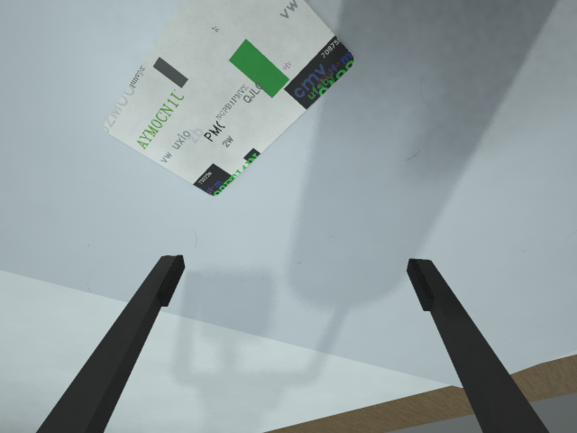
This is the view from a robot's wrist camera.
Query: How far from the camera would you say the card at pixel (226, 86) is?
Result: 4.9 in
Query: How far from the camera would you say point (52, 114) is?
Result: 5.1 in
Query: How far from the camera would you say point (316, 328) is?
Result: 10.2 in
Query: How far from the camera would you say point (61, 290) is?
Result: 8.4 in
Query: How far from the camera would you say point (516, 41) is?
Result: 4.6 in
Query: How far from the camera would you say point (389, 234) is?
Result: 7.3 in
